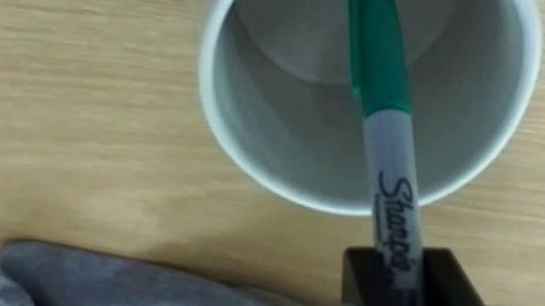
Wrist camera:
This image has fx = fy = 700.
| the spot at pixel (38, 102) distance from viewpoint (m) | 0.301 |
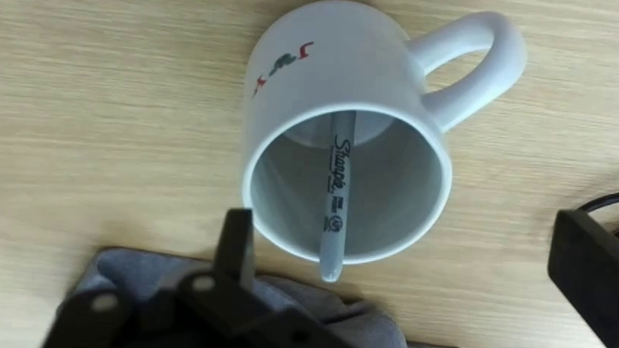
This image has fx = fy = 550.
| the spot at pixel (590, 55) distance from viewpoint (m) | 0.314 |
